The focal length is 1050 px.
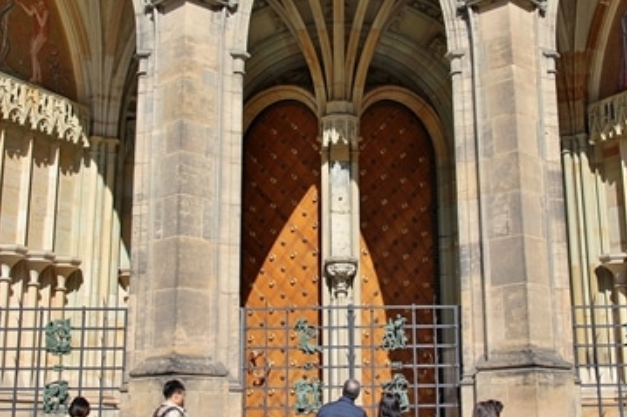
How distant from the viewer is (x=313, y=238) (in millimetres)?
16097

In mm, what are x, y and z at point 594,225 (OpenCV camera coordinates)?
(3846, 238, 14371)

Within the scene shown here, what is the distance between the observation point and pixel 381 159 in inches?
655

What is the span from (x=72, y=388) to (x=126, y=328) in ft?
9.69

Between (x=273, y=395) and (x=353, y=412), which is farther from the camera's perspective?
(x=273, y=395)

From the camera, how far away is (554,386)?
417 inches

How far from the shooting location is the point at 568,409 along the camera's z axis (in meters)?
10.6

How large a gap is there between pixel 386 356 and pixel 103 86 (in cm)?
557

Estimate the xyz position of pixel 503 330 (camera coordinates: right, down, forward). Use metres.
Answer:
(1.96, 1.26, 10.87)

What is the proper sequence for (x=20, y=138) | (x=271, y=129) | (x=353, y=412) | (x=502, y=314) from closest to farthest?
(x=353, y=412) → (x=502, y=314) → (x=20, y=138) → (x=271, y=129)

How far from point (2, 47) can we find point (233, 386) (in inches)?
229

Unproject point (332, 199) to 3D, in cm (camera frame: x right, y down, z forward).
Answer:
(29, -13, 1558)

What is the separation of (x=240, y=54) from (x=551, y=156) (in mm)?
3646

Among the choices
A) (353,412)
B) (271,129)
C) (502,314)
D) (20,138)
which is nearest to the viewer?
(353,412)

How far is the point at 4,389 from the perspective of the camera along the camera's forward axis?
11.9 metres

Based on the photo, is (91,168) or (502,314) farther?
(91,168)

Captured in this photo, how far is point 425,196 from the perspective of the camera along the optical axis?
650 inches

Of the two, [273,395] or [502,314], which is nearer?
[502,314]

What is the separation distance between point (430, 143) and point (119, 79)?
16.4 feet

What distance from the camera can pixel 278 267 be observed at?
1612cm

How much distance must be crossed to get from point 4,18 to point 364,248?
6219 millimetres

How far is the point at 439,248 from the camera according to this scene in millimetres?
16070

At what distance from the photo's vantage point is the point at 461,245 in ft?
37.6
